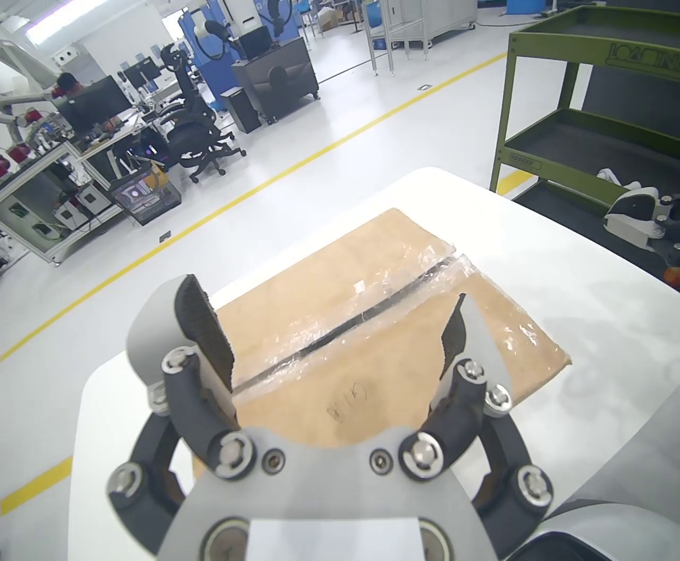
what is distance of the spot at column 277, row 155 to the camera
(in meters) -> Around 2.506 m.
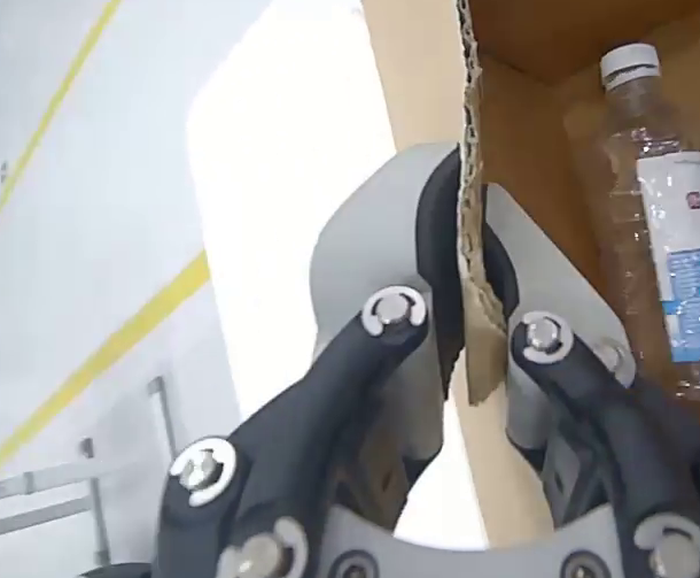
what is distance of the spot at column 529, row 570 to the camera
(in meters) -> Around 0.062 m.
